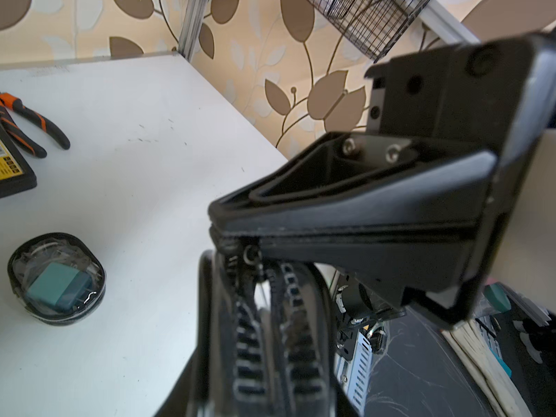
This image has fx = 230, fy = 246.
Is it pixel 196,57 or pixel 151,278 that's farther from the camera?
pixel 196,57
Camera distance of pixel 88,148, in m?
roughly 0.373 meters
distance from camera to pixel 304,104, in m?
roughly 0.666 meters
